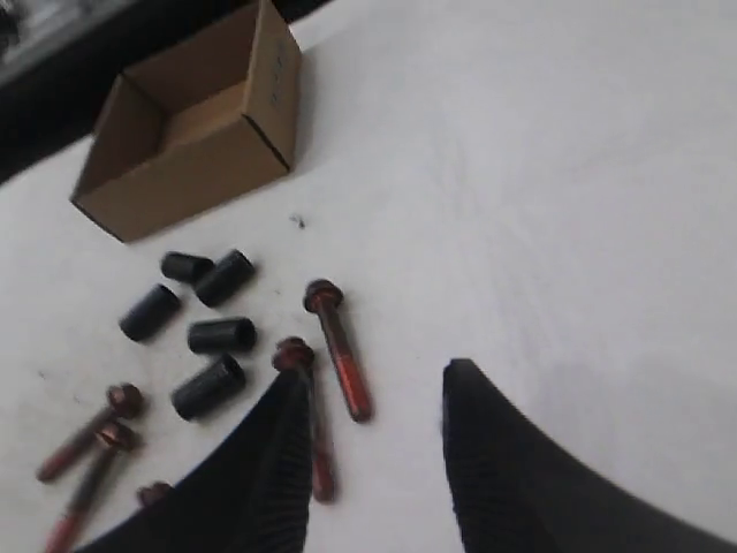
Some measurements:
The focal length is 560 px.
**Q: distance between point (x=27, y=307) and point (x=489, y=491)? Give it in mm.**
432 mm

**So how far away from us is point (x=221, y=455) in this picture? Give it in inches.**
3.5 in

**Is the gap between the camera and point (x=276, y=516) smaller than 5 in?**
yes

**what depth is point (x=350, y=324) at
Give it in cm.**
27.6 cm

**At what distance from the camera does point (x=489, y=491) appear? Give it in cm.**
9.3 cm

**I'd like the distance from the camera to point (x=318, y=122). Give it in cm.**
39.6 cm

